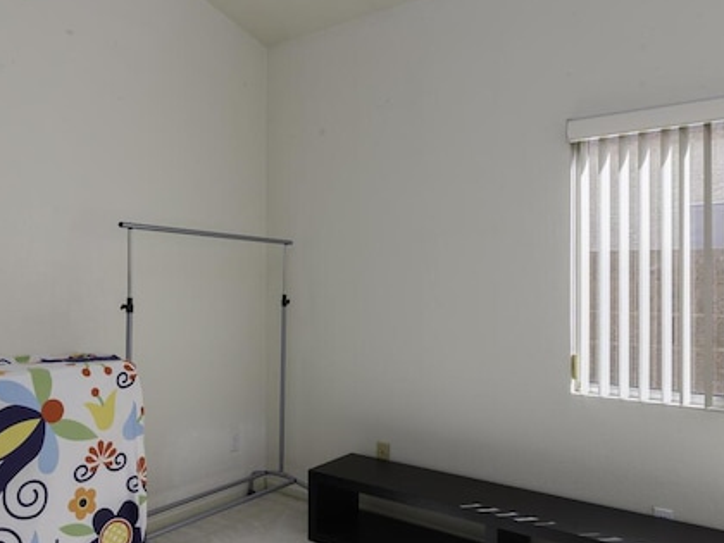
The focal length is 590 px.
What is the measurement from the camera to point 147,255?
2832mm

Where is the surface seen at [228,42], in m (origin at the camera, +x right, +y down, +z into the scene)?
(-0.76, -1.30, 3.30)

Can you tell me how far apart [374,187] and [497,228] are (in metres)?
0.70

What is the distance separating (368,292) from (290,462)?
3.71 ft

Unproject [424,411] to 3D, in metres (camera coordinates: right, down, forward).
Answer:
(0.31, 0.69, 2.93)

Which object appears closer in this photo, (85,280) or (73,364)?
(73,364)

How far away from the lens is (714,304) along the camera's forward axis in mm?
2295

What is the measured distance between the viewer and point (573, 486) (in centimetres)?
252

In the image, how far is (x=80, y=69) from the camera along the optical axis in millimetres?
2565

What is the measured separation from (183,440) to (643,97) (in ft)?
8.60

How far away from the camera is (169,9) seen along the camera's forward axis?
2973 millimetres

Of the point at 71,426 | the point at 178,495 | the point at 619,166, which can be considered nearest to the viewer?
the point at 71,426

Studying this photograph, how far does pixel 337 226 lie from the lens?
3235 mm

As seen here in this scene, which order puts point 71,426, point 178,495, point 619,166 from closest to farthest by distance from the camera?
point 71,426
point 619,166
point 178,495

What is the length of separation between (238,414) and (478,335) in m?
1.46

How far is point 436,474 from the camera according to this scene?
2.75 metres

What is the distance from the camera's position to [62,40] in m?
2.50

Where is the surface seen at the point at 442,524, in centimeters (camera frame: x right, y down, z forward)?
(38, 121, 283)

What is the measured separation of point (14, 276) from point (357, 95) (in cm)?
189

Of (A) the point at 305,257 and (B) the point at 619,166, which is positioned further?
(A) the point at 305,257

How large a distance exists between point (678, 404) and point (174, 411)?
2.26 m

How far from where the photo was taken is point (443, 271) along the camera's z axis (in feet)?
9.45
